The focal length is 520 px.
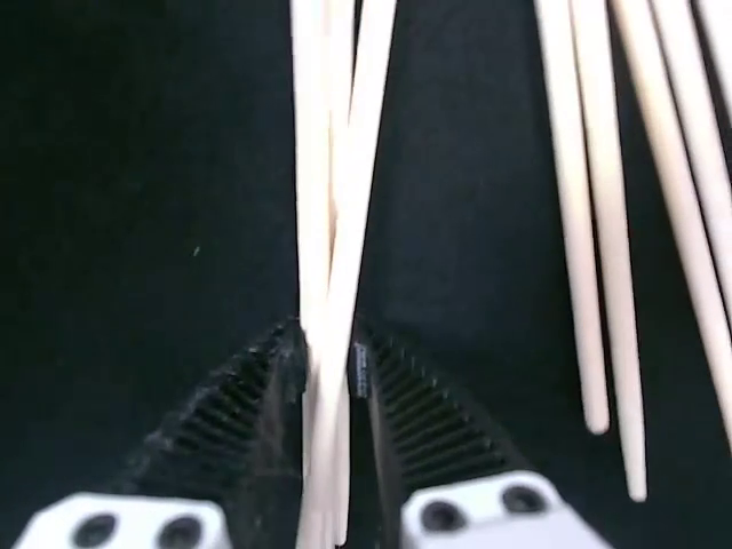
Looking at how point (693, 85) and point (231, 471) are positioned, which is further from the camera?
point (693, 85)

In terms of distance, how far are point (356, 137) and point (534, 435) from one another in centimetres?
9.2

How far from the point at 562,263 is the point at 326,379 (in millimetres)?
62

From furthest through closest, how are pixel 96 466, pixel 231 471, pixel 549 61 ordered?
pixel 96 466 > pixel 549 61 > pixel 231 471

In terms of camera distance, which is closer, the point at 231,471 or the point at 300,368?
the point at 231,471

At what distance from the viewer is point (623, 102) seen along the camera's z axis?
0.112m

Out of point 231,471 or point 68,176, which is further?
point 68,176

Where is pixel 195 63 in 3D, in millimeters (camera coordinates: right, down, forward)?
(-33, -41, 105)

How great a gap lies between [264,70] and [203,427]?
2.78 inches

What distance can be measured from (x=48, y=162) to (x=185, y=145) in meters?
0.029

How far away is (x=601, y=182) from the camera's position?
0.117m

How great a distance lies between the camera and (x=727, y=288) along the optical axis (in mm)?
127

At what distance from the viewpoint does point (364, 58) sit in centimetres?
10.5

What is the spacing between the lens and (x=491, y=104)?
0.111 m

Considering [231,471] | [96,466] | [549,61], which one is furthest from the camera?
[96,466]

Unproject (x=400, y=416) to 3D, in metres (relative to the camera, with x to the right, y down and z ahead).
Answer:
(0.008, 0.028, 0.098)

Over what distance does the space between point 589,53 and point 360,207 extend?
0.057 meters

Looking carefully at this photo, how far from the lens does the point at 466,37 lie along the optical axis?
10.6 cm

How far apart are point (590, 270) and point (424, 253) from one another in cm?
4.0

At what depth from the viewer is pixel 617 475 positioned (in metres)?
0.146

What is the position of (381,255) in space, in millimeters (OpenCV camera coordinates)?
(5, -3, 121)

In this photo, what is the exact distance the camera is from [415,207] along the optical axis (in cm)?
11.8

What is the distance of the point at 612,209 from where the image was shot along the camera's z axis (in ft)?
0.390
